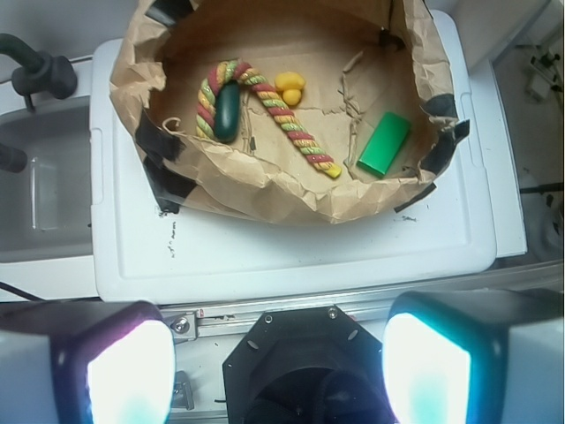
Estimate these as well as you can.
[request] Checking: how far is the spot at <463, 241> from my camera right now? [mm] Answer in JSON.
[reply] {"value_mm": 289}
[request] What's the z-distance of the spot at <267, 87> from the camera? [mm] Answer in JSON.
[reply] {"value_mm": 288}
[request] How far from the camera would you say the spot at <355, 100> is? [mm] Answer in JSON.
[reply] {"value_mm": 299}
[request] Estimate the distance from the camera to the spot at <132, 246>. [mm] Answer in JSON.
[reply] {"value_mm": 293}
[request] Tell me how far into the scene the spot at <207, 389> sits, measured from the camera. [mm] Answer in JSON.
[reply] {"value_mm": 280}
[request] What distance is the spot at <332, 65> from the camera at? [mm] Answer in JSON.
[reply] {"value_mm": 305}
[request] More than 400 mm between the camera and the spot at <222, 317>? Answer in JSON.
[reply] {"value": false}
